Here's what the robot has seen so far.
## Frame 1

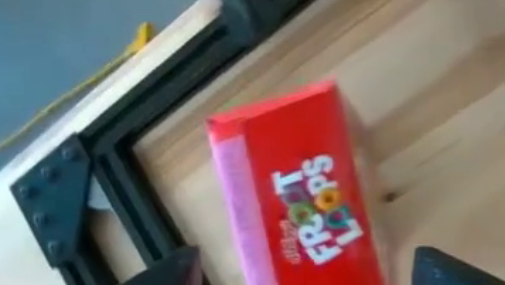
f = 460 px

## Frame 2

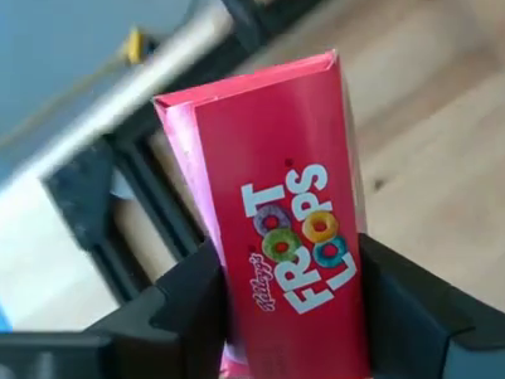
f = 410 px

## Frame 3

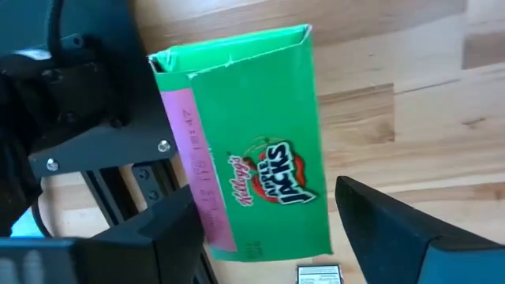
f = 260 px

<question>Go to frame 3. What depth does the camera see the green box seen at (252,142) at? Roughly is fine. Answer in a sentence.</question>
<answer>Judging by eye, the green box seen at (252,142) is 66 millimeters from the camera.</answer>
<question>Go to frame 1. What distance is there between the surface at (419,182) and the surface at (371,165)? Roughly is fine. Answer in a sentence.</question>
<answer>The surface at (419,182) and the surface at (371,165) sit about 26 millimeters from each other.</answer>
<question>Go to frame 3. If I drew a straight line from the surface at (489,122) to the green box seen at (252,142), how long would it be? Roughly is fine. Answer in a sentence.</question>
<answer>The surface at (489,122) and the green box seen at (252,142) are 196 millimeters apart.</answer>
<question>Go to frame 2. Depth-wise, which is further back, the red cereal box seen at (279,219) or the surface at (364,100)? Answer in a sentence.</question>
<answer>When the red cereal box seen at (279,219) and the surface at (364,100) are compared by camera distance, the farther is the surface at (364,100).</answer>
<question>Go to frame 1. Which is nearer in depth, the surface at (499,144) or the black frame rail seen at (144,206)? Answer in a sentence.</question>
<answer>Out of the surface at (499,144) and the black frame rail seen at (144,206), closest to the camera is the surface at (499,144).</answer>
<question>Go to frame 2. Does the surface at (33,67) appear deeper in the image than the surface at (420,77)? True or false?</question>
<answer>True</answer>
